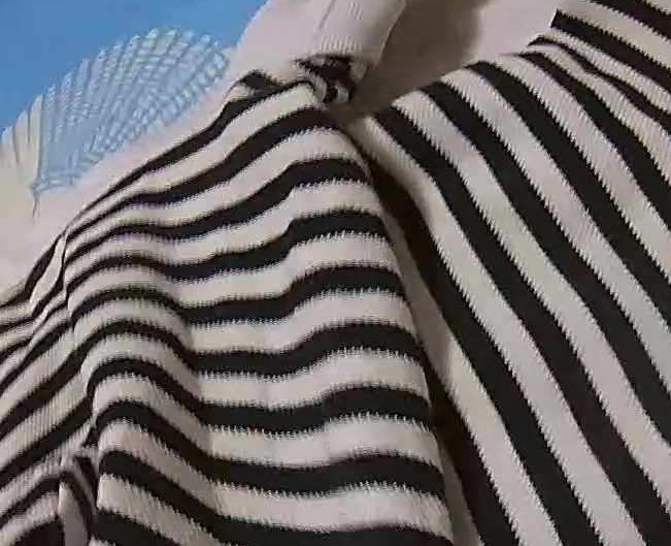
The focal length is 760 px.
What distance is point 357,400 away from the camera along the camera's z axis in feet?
0.556

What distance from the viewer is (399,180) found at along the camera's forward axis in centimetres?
21.8

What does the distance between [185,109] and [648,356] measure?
0.881 ft

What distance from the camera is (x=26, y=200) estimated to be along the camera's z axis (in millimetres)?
424

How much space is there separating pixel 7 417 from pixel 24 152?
0.275 m

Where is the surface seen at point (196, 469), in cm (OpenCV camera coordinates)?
(-3.2, 4.4, 17.1)

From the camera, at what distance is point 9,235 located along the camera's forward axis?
41.8cm

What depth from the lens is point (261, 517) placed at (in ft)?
0.518

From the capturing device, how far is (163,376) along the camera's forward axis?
0.199 meters

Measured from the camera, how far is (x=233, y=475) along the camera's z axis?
0.169 metres

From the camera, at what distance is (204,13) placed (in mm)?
405

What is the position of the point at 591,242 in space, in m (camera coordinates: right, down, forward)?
(0.064, -0.009, 0.189)

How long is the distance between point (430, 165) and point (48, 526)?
0.142 meters

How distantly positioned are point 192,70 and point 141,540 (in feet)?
0.923

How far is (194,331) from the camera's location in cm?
21.0

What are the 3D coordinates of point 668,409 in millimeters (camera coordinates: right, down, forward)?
(75, 29, 161)
